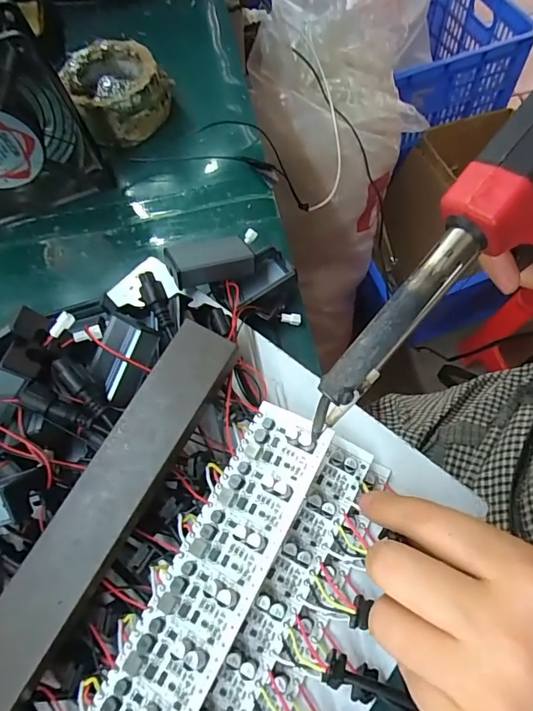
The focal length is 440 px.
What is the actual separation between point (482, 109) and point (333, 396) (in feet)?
3.965

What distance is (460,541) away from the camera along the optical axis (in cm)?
15.0

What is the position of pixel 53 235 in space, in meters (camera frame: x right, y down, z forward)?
(-0.163, -0.094, 0.360)

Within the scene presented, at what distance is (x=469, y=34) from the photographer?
1.088m

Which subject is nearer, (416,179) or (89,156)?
(89,156)

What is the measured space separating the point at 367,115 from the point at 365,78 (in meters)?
0.103

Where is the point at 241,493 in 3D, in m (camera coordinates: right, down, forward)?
(-0.010, 0.064, 0.203)

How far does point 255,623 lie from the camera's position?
0.633 feet

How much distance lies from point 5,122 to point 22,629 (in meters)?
0.296

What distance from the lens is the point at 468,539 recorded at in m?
0.149

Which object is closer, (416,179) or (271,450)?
(271,450)

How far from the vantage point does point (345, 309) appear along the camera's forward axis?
86.3 cm

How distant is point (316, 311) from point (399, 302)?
67.1 cm

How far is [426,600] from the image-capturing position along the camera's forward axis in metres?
0.142

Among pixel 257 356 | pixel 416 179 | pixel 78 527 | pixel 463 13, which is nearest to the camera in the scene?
pixel 78 527

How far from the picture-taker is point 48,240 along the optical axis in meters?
0.359

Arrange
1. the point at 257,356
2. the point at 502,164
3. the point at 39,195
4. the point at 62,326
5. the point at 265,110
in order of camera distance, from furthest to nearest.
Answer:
the point at 265,110 > the point at 39,195 > the point at 257,356 > the point at 62,326 > the point at 502,164

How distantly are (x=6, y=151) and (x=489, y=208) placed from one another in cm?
31.9

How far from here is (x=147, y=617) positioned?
0.191m

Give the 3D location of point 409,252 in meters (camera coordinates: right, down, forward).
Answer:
(0.361, -0.258, 1.056)

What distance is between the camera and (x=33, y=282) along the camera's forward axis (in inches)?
13.54

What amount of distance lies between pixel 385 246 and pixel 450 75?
1.296ft

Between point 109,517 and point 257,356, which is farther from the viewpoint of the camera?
point 257,356
